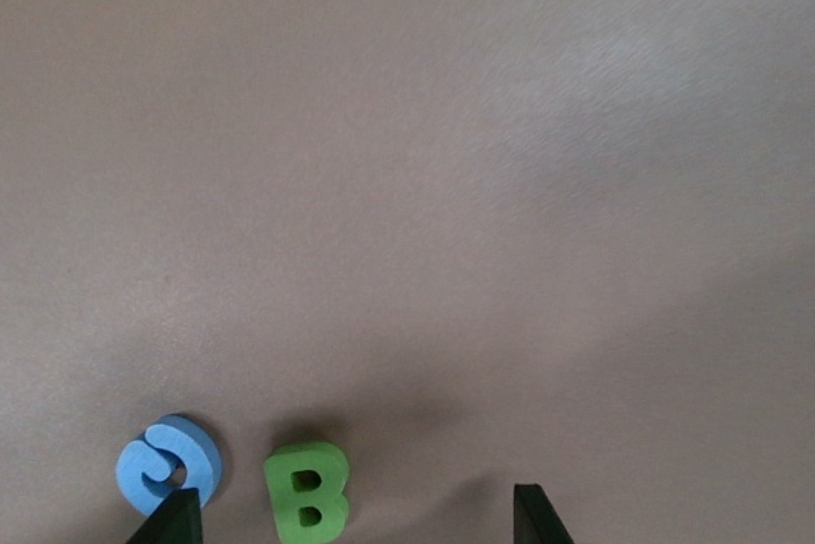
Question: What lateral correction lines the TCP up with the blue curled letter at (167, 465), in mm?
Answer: Left 62 mm

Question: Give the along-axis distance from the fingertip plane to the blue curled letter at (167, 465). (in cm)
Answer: 0.8 cm

